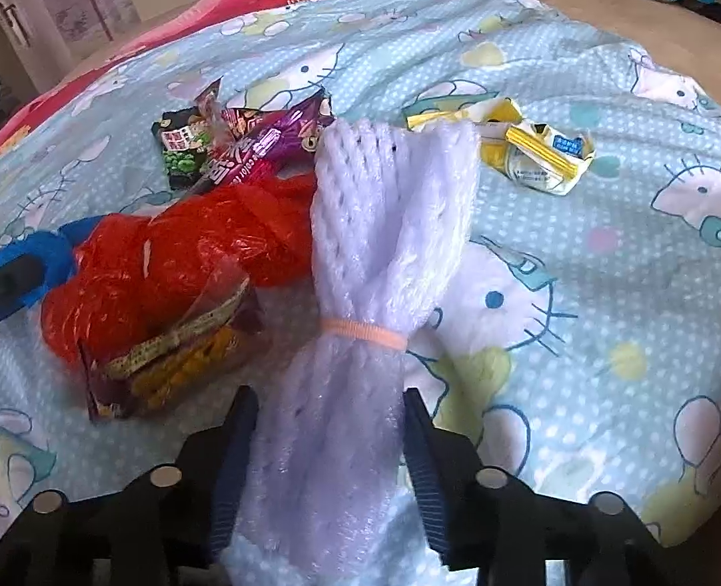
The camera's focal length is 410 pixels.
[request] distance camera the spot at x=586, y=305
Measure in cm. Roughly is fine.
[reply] 14
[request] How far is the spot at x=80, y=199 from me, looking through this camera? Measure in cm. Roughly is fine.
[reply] 23
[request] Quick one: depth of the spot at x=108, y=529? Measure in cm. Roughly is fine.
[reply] 6
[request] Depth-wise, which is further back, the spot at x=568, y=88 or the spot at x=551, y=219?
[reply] spot at x=568, y=88
